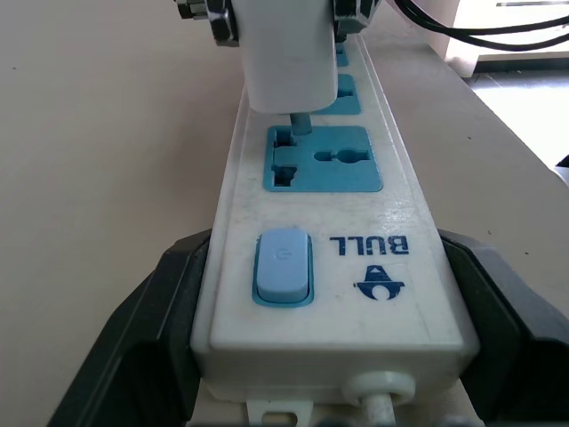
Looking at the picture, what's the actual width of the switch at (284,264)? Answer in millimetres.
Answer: I'd estimate 12 millimetres.
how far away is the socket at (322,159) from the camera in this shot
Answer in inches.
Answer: It's roughly 4.4 inches from the lens.
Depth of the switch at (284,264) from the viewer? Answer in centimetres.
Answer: Its depth is about 7.5 centimetres.
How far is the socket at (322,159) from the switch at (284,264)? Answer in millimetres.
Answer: It comes to 47 millimetres.
